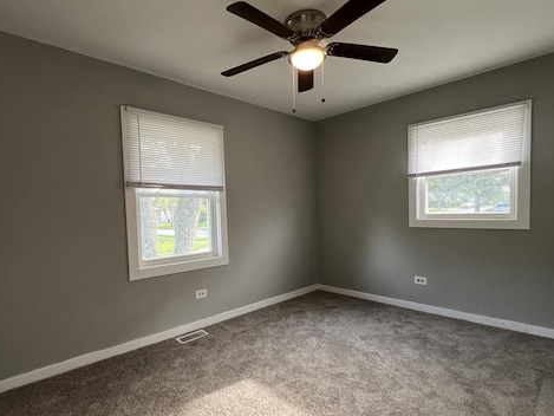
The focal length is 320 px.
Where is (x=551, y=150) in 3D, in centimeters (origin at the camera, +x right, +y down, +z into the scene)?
(244, -50, 295)

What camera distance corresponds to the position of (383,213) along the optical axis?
4038 mm

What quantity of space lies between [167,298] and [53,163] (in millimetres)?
1532

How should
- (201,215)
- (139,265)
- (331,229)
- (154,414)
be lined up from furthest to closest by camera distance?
(331,229)
(201,215)
(139,265)
(154,414)

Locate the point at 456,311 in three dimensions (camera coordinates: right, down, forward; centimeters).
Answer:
(195, 113, 346)

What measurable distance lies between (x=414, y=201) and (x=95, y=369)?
3598 mm

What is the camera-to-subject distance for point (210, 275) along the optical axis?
345 centimetres

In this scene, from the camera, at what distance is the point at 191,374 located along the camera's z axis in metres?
2.38

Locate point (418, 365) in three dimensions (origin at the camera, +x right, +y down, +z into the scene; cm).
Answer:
(111, 124, 246)

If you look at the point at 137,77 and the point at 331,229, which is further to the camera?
the point at 331,229

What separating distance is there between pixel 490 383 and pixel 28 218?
11.6 feet

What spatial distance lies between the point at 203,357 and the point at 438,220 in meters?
2.84

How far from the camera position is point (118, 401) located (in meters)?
2.04

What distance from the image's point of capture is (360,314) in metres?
3.63

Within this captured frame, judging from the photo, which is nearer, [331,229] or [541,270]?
[541,270]

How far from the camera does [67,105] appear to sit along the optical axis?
2542 mm

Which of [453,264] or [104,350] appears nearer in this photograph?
[104,350]

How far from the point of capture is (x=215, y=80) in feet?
10.8

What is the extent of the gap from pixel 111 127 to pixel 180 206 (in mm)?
969

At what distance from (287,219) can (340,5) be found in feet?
8.64

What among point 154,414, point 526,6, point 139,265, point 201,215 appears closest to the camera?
point 154,414

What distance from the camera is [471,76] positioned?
3.40m

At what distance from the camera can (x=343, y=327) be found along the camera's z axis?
325 cm
